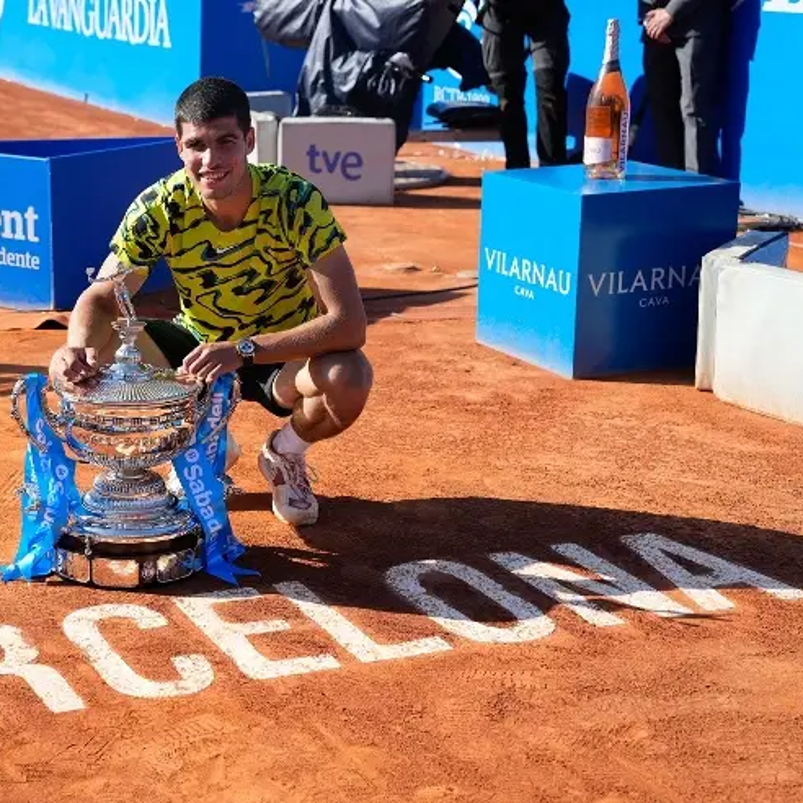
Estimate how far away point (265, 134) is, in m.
12.04
